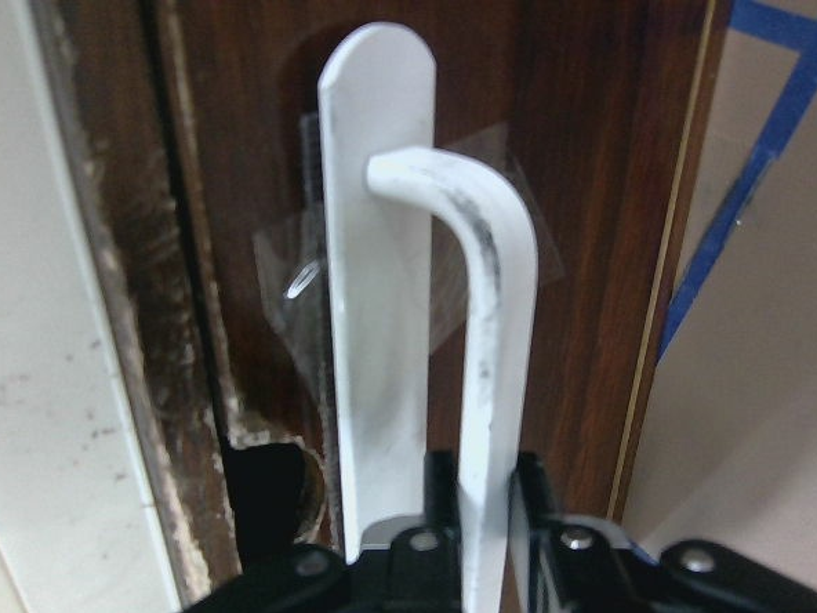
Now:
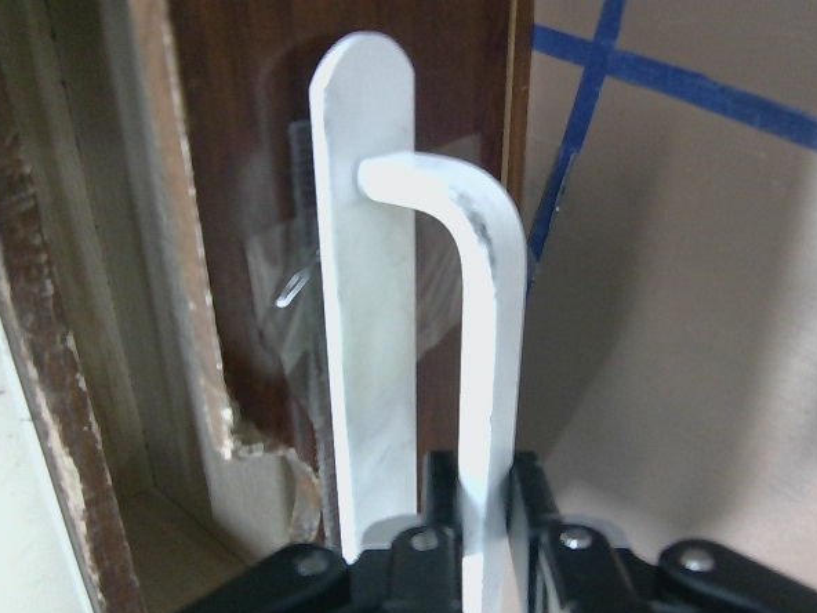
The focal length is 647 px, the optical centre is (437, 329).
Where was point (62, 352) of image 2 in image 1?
[199, 430]
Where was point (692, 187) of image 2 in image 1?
out of view
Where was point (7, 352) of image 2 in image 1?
[131, 430]
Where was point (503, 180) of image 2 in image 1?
[674, 186]
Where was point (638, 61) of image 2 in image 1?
out of view
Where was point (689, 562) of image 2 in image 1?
on the gripper
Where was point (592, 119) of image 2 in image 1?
[803, 117]
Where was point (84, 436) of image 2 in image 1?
[217, 525]
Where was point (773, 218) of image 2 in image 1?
out of view
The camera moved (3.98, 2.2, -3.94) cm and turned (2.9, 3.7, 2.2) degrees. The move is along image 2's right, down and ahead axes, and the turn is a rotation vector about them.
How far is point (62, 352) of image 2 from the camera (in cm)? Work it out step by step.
Same point in image 1: (199, 430)
Lens distortion: small
Without the rotation = (199, 430) rotated by (-2.9, -3.7, -2.2) degrees = (153, 477)
Shift in y = 477 - 352 = 125 px
Pixels from centre = 477 - 329 = 148 px
Depth = (focal length * move down - pixels from centre * move ahead) / shift = (647 * 2.2 - 148 * (-3.94)) / 125 = (1423.4 - (-583.12)) / 125 = 2006.52 / 125 = 16.1 cm
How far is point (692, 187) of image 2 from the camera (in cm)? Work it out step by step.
Same point in image 1: out of view, so can't triangulate
Depth ~ 24.0 cm
